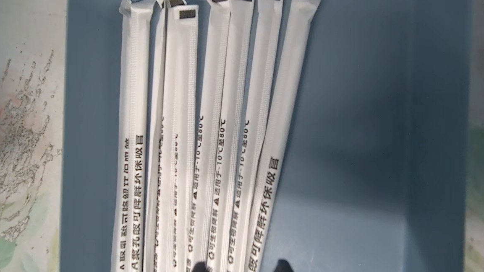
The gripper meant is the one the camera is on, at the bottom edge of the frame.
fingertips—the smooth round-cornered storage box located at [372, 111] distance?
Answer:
101 millimeters
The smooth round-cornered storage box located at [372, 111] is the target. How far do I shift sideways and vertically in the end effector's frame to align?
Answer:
right by 72 millimeters and up by 21 millimeters
